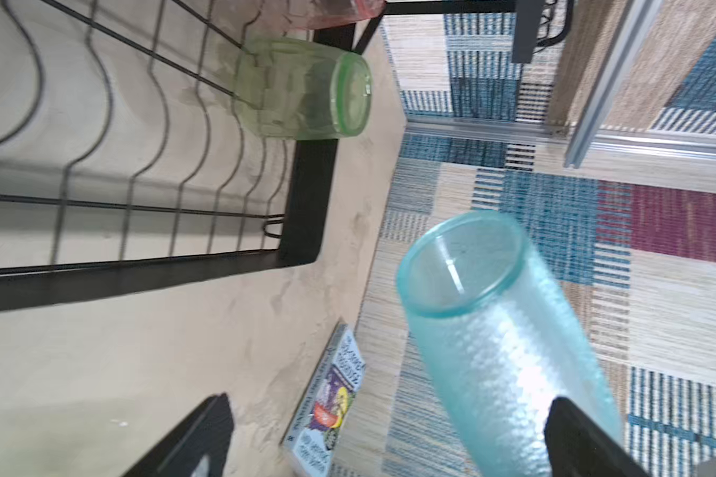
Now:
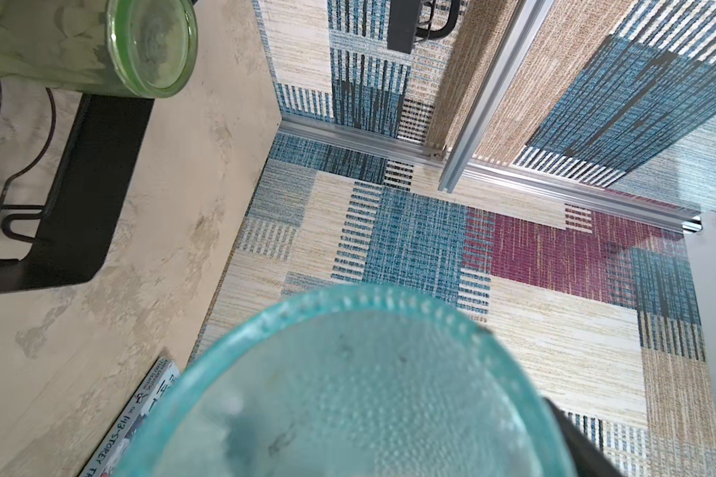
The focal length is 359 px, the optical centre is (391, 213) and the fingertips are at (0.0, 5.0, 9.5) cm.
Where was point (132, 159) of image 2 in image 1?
[331, 177]
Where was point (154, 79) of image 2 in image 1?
[351, 124]
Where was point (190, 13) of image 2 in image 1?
[367, 74]
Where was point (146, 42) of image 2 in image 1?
[348, 102]
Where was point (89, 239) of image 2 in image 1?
[311, 234]
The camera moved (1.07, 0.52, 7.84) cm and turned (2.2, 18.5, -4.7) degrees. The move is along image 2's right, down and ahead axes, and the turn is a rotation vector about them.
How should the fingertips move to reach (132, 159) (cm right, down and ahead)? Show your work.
Match in image 1: (331, 177)
Lens distortion: small
With the camera's turn undone = (331, 177) rotated by (-2.2, -18.5, 4.7) degrees = (204, 177)
Parallax in x = 204 − 132 = 72 px
Pixels from centre = 204 − 391 = -187 px
Depth = (focal length × move right − pixels from centre × move ahead) ÷ parallax = (359 × 1.07 − (-187) × 7.84) ÷ 72 = (384.13 − (-1466.08)) ÷ 72 = 1850.21 ÷ 72 = 25.7 cm
Right of the camera ≈ -18.5 cm
Down from the camera ≈ -3.6 cm
From the fingertips = (right, down, depth) − fingertips = (-18.5, -3.6, 25.7) − (0.0, 5.0, 9.5) = (-18.5, -8.6, 16.2) cm
Between the fingers? no
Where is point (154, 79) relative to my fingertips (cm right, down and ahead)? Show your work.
Match in image 1: (351, 124)
Lens distortion: small
With the camera's turn undone = (351, 124) rotated by (-2.2, -18.5, 4.7) degrees = (234, 123)
Parallax in x = 234 − 154 = 80 px
Pixels from centre = 234 − 391 = -157 px
Depth = (focal length × move right − pixels from centre × move ahead) ÷ parallax = (359 × 1.07 − (-157) × 7.84) ÷ 80 = (384.13 − (-1230.88)) ÷ 80 = 1615.01 ÷ 80 = 20.2 cm
Right of the camera ≈ -13.3 cm
Down from the camera ≈ -7.0 cm
From the fingertips = (right, down, depth) − fingertips = (-13.3, -7.0, 20.2) − (0.0, 5.0, 9.5) = (-13.3, -12.0, 10.7) cm
Between the fingers? no
